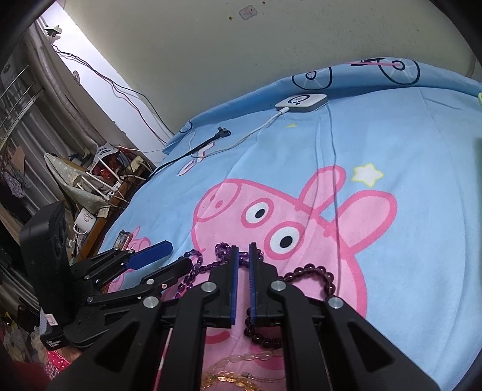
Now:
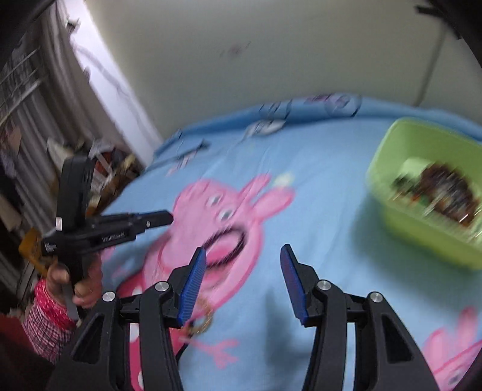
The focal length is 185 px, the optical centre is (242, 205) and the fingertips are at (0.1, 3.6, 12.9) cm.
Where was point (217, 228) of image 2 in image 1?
[278, 264]
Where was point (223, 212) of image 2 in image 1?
[280, 234]
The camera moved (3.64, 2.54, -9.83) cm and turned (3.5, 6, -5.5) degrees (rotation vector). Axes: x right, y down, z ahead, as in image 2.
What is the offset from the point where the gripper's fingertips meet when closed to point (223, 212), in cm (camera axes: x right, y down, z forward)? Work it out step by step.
Same point in image 1: (280, 234)
Lens distortion: small
Without the rotation = (280, 234) rotated by (-3.5, -6, 5.5) degrees = (257, 248)
Parallax in y = 248 - 212 = 36 px
Pixels from centre = 248 - 205 = 43 px
Depth = (focal length · move down - pixels from centre · move ahead) / parallax = (185 · 2.54 - 43 · (-9.83)) / 36 = (469.9 - (-422.69)) / 36 = 892.59 / 36 = 24.8 cm
Right of the camera = (x - centre x) · depth / focal length = (223 - 242) · 24.8 / 185 = -2.5 cm
Down from the camera = (y - centre y) · depth / focal length = (212 - 205) · 24.8 / 185 = 0.9 cm
Offset = (right, down, depth) - fingertips = (-2.5, 0.9, 24.8) - (0.1, 3.6, 12.9) = (-2.6, -2.7, 11.9) cm
Between the fingers? no
